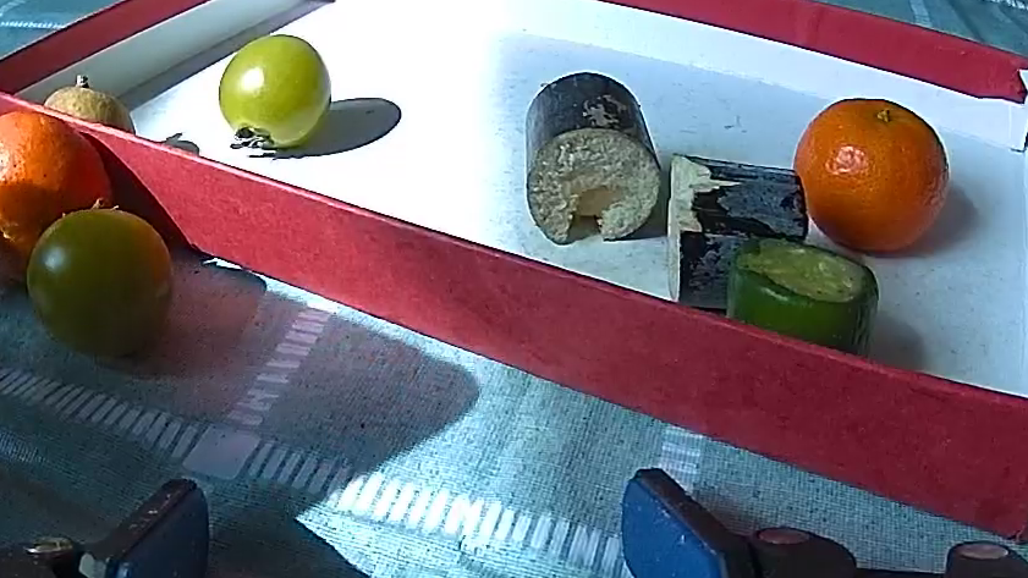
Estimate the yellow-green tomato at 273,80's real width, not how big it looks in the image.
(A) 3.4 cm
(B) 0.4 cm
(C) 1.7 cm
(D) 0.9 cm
A
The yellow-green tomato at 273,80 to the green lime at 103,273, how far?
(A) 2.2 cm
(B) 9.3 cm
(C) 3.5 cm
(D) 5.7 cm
B
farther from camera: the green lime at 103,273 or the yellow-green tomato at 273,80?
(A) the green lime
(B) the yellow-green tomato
B
